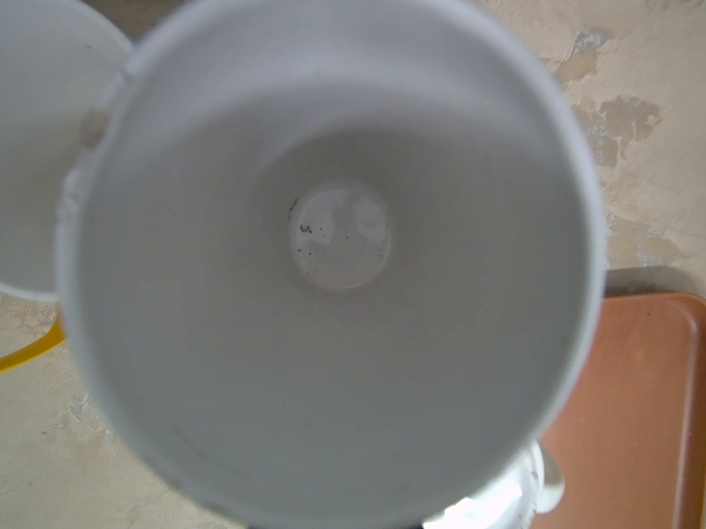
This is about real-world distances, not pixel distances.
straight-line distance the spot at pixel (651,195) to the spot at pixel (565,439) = 166 mm
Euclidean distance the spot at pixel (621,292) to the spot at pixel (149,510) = 370 mm
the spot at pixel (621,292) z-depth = 200 mm
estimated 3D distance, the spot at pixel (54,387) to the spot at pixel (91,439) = 43 mm
